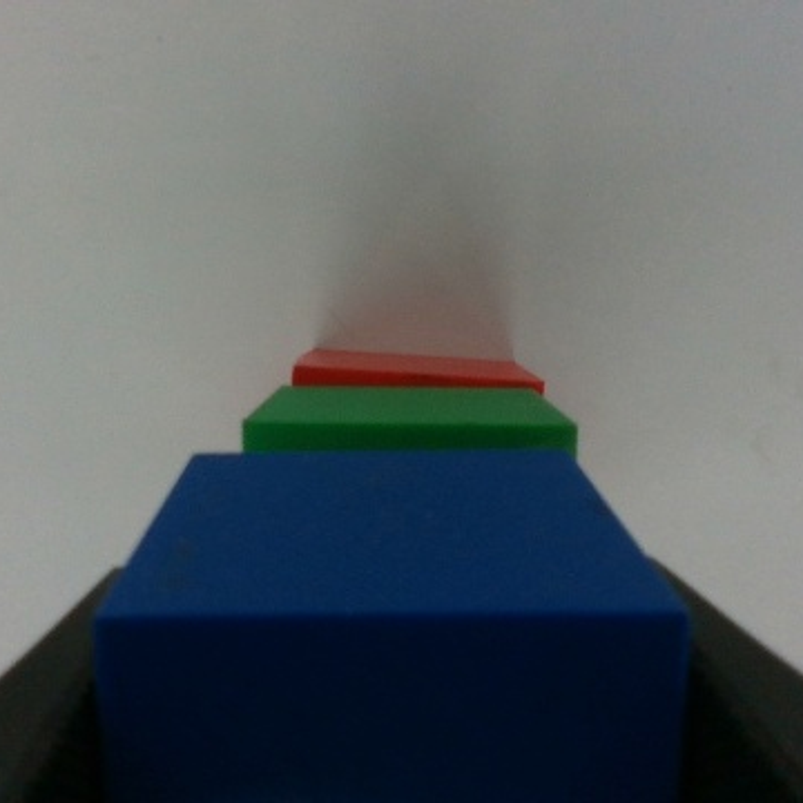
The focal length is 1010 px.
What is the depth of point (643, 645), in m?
0.09
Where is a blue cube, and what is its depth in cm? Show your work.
Pixel: (393, 621)
Opposite edges: (94, 626), (688, 626)
Apparent size = 688 - 94 = 594 px
True size ≈ 5.5 cm
Distance from the camera = focal length * true size / apparent size = 1010 * 5.5 / 594 = 9.4 cm
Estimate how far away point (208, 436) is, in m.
0.25
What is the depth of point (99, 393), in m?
0.25
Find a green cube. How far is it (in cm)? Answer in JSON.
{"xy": [337, 420], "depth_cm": 17.2}
